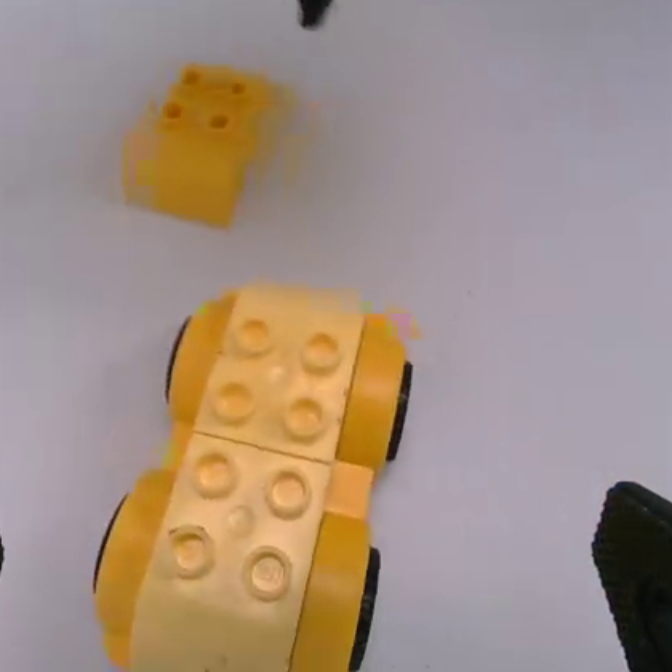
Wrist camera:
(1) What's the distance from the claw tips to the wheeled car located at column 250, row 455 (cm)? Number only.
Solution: 4.1
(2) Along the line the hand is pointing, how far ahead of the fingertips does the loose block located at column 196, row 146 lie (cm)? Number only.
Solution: 13.0
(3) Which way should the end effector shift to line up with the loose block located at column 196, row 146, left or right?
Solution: left
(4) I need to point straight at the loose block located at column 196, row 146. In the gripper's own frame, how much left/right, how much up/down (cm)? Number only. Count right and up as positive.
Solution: -3.3, 2.7
